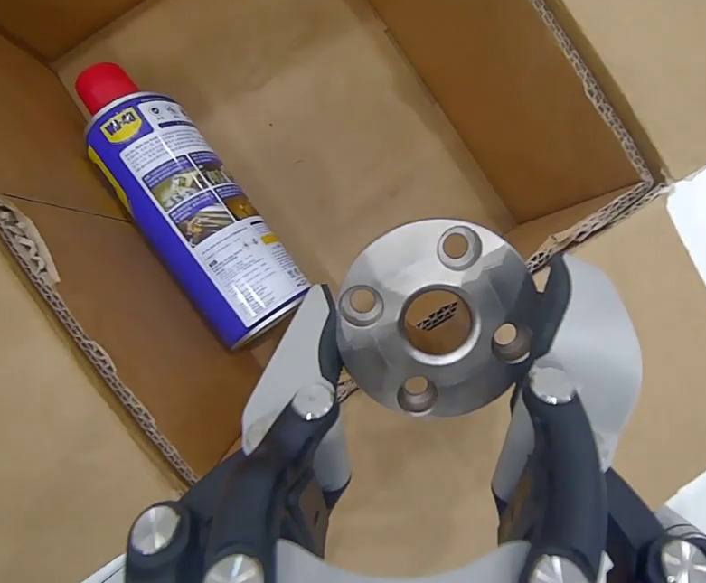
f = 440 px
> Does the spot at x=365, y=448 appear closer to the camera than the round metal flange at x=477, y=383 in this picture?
Nope.
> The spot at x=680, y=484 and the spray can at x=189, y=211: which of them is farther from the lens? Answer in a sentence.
Comparing how far the spot at x=680, y=484 and the spray can at x=189, y=211 are from the camera, the farther is the spray can at x=189, y=211.
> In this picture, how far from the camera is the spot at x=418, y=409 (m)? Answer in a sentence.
The z-distance from the camera to the spot at x=418, y=409 is 0.116 m.
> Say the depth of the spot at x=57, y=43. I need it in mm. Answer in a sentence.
The depth of the spot at x=57, y=43 is 318 mm.
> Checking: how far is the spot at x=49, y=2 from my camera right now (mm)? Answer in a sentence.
From where the picture was taken, the spot at x=49, y=2 is about 285 mm away.
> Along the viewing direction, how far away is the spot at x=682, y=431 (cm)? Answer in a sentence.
The estimated depth of the spot at x=682, y=431 from the camera is 16.7 cm.
